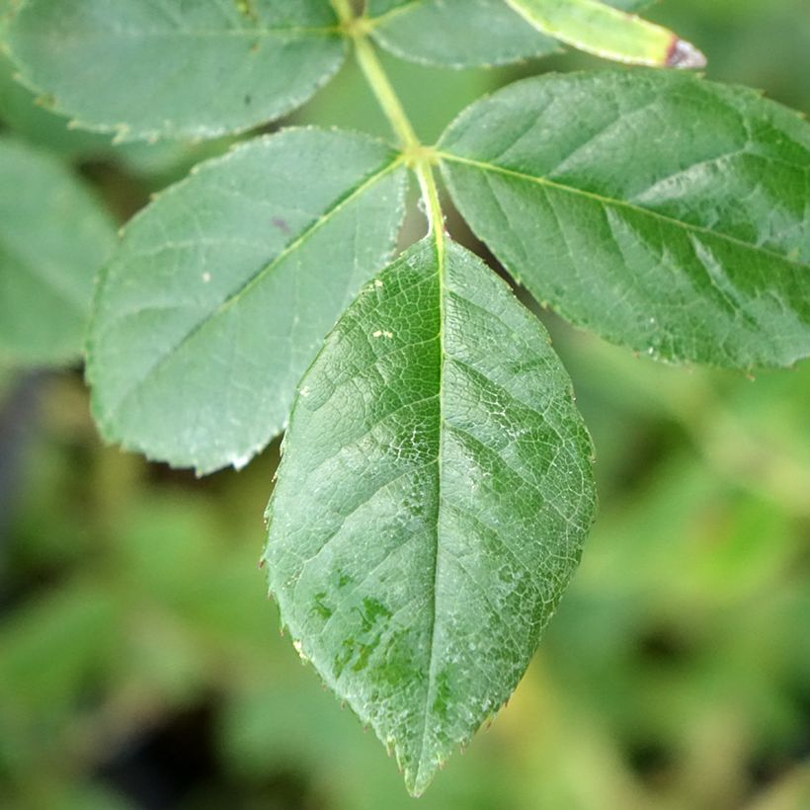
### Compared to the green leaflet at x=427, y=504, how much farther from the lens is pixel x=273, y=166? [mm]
about 21 mm

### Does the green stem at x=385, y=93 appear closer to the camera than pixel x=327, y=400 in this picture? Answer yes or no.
no

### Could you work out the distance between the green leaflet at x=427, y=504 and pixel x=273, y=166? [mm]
about 39 mm

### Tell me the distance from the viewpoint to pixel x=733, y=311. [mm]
about 139 mm

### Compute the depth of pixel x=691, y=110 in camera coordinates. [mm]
about 142 mm

